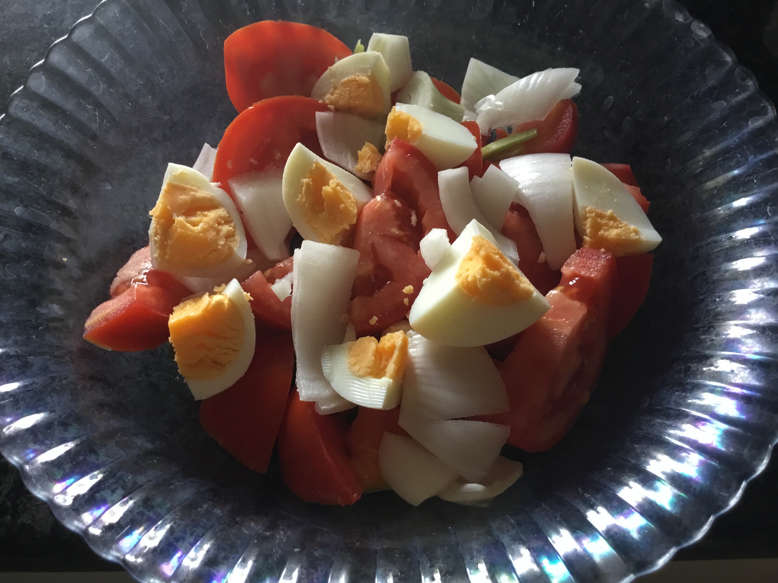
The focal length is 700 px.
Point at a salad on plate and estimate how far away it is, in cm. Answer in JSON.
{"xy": [383, 270], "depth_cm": 22.9}
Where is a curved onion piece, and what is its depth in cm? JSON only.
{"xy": [320, 311], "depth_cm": 22.4}
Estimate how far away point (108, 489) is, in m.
0.197
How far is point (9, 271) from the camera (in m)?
0.225
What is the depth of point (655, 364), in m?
0.236
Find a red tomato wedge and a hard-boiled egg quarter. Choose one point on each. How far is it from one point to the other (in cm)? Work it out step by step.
Red tomato wedge: at (559, 354), depth ≈ 21.3 cm
Hard-boiled egg quarter: at (475, 295), depth ≈ 20.1 cm
Difference in the image plane ≈ 3.2 cm
Depth difference = 21.3 - 20.1 = 1.2 cm
Distance = √(difference in the image plane² + depth difference²) = √(3.2² + 1.2²) = 3.4 cm
